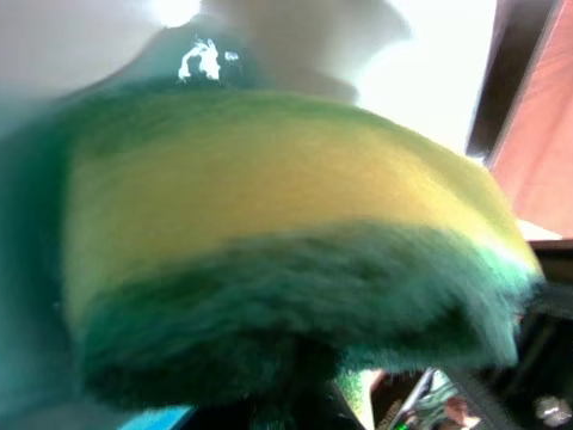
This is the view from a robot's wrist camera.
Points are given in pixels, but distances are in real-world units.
What is the Euclidean distance between point (75, 90) and point (48, 129)? 0.8 centimetres
Point (48, 129) is how far from the camera? 6.2 centimetres
Please tell me the depth of point (75, 90) as seen from the camera. 6.2 centimetres
